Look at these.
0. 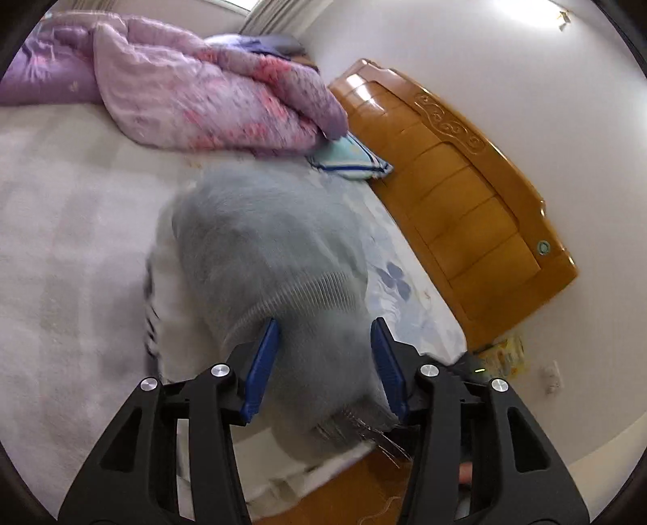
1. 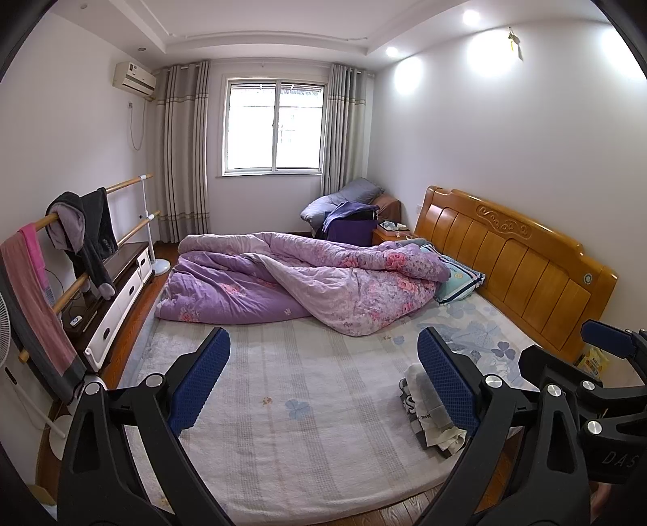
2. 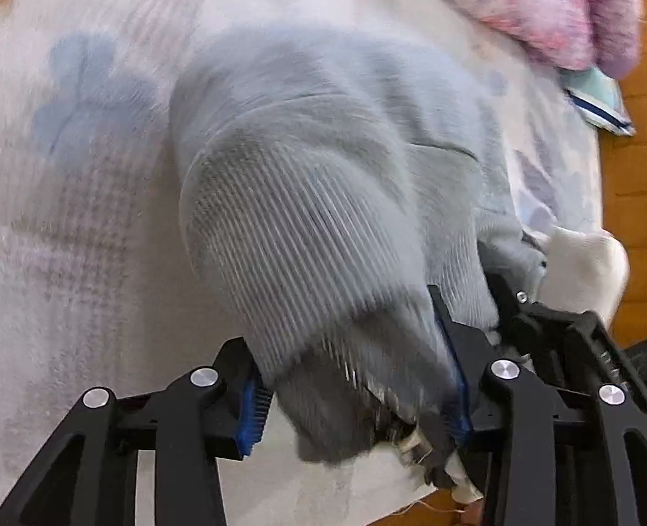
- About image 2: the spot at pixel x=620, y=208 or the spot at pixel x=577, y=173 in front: spot at pixel x=577, y=173
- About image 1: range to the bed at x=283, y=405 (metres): 0.73
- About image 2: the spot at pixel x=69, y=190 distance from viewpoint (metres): 0.20
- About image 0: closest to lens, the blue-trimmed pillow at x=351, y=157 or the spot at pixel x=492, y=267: spot at pixel x=492, y=267
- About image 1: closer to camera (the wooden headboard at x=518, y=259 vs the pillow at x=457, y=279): wooden headboard
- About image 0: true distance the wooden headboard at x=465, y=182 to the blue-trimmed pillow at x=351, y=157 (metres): 0.52
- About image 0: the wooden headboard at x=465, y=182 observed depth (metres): 0.92
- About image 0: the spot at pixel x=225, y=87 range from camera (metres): 0.58
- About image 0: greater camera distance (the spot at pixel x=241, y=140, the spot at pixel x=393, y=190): spot at pixel x=393, y=190
